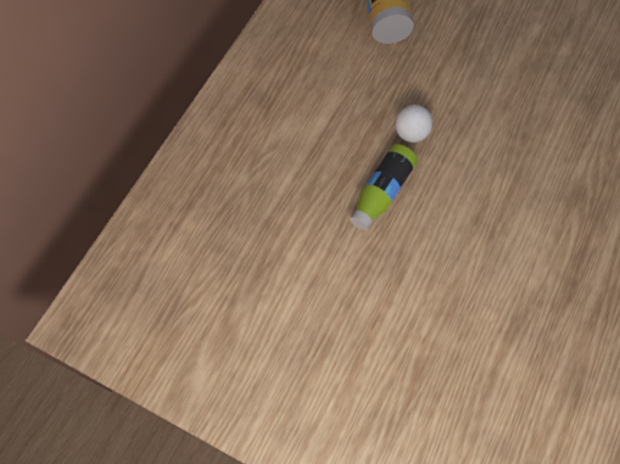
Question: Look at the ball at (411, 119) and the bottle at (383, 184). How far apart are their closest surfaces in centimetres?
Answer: 2.5

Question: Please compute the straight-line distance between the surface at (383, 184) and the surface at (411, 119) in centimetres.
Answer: 11.5

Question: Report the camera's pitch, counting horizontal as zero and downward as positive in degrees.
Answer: 67

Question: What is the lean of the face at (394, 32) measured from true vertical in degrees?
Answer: 0

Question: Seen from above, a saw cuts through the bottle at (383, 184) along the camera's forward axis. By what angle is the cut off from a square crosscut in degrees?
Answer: 58

